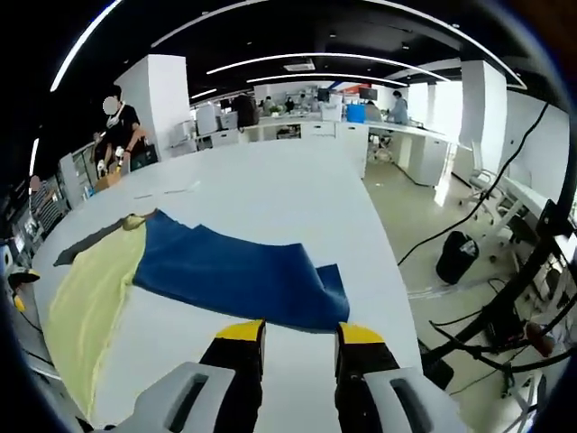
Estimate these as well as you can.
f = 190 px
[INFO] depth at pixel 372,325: 16 cm
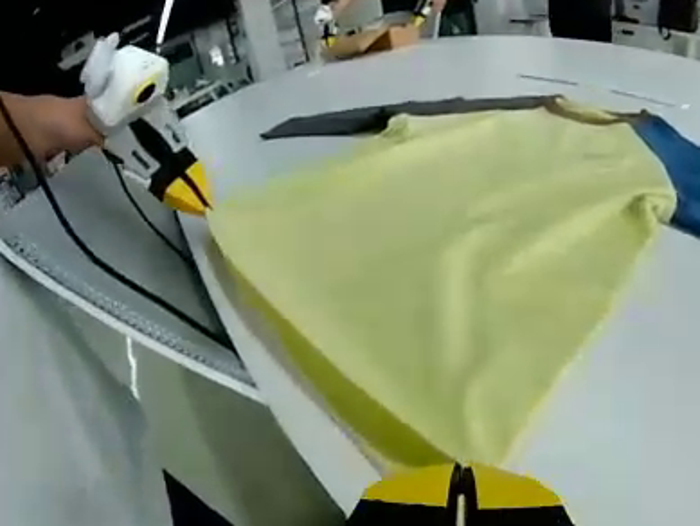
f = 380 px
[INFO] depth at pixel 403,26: 128 cm
